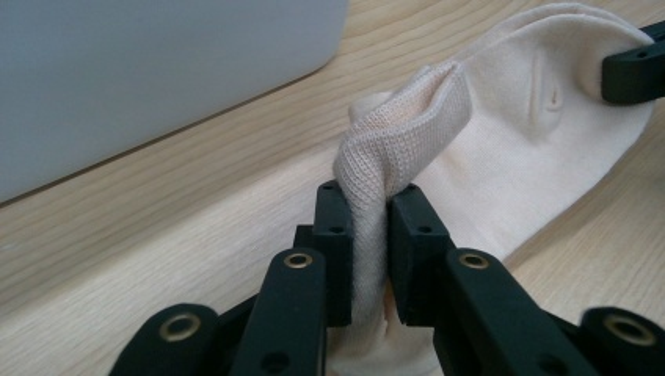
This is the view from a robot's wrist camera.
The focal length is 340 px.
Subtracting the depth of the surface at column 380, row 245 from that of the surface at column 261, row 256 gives 3.8 centimetres.
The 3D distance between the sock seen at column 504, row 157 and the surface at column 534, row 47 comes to 4.6 centimetres.
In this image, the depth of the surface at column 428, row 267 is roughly 7.7 centimetres.
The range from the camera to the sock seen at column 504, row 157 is 14.7 centimetres.
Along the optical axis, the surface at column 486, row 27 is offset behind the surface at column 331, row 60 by 3.9 centimetres.
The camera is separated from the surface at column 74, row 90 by 11.0 centimetres.
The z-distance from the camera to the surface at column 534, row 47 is 13.9 centimetres.
